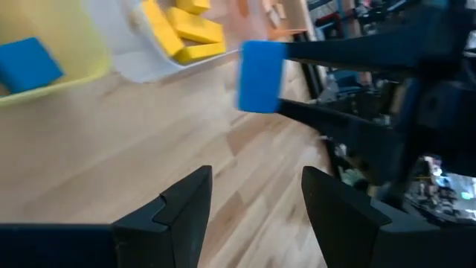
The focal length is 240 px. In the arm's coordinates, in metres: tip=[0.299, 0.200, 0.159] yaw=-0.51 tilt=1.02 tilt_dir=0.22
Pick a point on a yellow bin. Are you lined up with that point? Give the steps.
Yellow bin: pixel (53, 21)
Spot straight below the gripper: (103, 188)
Error right in the image ~ -0.063 m
Error up in the image ~ 0.124 m
Image right, in the arm's axes = (cos(yaw), sin(yaw)) = (cos(-0.51), sin(-0.51)) = (0.873, -0.488)
Image up, in the arm's axes = (-sin(yaw), cos(yaw)) = (0.488, 0.873)
Move = error right * image right + error up * image up = -0.063 * (0.873, -0.488) + 0.124 * (0.488, 0.873) = (0.006, 0.139) m
Target = tip + move = (0.299, 0.200) + (0.006, 0.139) = (0.305, 0.339) m
Length of the move = sqrt(0.006**2 + 0.139**2) = 0.139 m
Lined up (within 0.02 m)? 0.139 >= 0.02, so no
